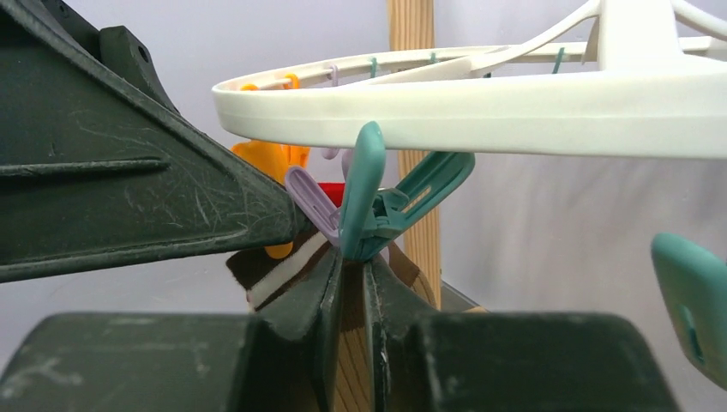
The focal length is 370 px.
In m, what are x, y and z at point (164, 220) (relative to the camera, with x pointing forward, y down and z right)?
(0.089, 0.002, -0.047)

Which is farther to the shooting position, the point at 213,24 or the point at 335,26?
the point at 335,26

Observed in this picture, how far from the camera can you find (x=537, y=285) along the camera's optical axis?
574 mm

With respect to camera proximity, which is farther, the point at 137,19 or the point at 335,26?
the point at 335,26

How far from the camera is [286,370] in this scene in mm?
49

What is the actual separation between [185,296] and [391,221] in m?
0.559

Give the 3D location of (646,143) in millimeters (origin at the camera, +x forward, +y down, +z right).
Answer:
(72, -13, 56)

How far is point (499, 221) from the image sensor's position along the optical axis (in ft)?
1.983

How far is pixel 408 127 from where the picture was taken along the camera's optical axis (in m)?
0.095

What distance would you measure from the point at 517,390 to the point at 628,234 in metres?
0.507

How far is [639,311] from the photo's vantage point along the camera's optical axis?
448 millimetres

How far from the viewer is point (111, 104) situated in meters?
0.089

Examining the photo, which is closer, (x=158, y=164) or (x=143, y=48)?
(x=158, y=164)

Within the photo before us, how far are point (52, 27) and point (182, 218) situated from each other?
0.053 meters

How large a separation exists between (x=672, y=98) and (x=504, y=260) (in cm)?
59.0

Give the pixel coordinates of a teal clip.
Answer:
(377, 197)

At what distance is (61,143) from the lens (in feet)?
0.282

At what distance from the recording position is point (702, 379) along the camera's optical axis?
0.412 metres

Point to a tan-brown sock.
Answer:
(351, 343)
